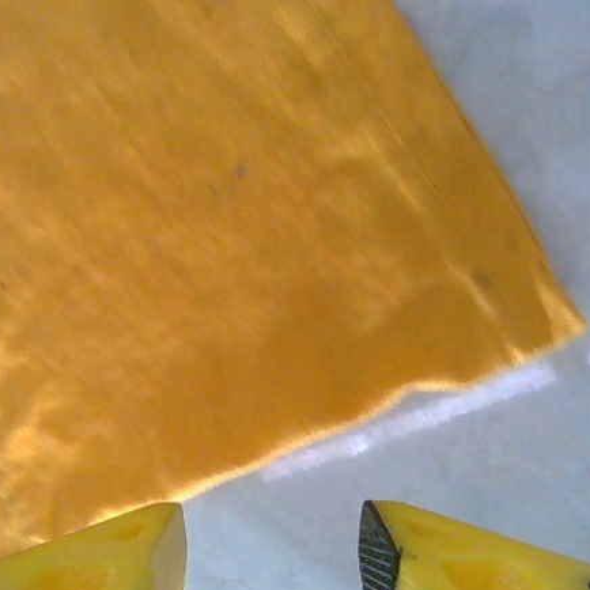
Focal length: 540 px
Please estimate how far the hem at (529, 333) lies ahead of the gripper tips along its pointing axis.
Approximately 5.5 cm
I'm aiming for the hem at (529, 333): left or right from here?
Right
